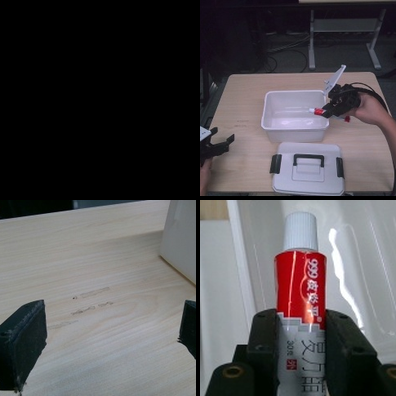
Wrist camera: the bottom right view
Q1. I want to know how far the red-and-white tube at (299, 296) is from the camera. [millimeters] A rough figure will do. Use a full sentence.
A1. The distance from the camera to the red-and-white tube at (299, 296) is 100 millimeters.

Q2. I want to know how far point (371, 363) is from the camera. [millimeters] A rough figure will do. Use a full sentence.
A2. The distance from the camera to point (371, 363) is 74 millimeters.

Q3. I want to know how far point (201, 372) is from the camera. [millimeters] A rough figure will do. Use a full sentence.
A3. The distance from the camera to point (201, 372) is 243 millimeters.

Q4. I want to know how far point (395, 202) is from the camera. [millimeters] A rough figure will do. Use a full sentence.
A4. The distance from the camera to point (395, 202) is 292 millimeters.

